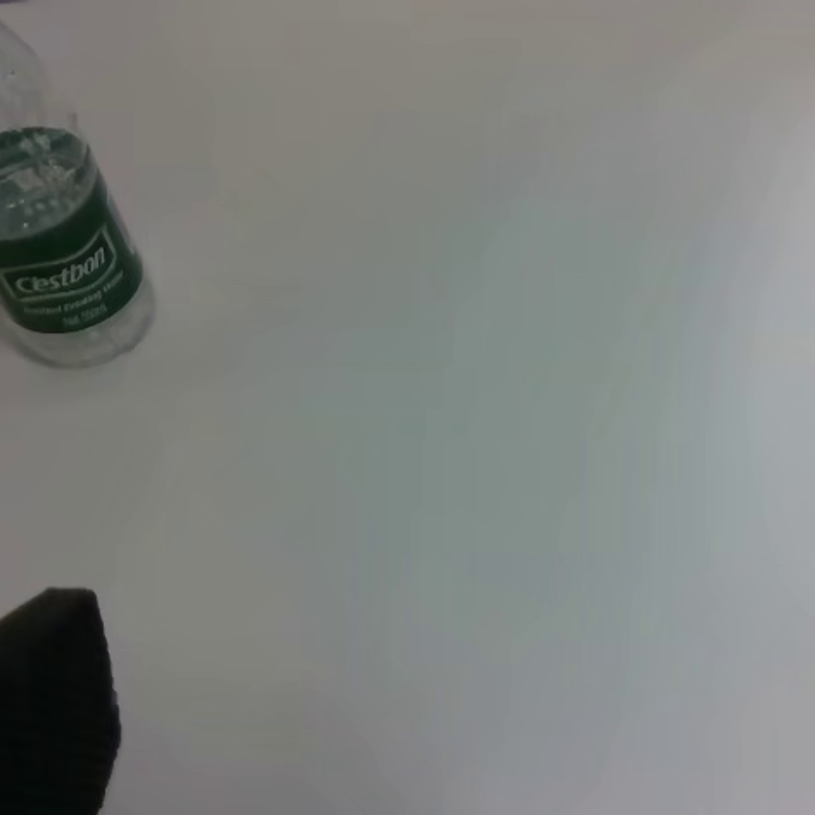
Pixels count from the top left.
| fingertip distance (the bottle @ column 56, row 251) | 22.4 cm |
